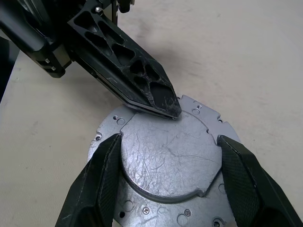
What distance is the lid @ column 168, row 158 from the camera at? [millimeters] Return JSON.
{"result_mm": 96}
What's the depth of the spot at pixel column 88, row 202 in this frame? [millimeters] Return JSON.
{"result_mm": 62}
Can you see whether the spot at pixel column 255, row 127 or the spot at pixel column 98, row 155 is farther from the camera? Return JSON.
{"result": "spot at pixel column 255, row 127"}
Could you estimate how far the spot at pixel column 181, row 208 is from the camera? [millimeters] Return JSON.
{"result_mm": 83}
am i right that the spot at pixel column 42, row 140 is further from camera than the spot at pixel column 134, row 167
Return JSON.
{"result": true}
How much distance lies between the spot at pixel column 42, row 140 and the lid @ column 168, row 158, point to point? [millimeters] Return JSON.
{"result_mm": 95}
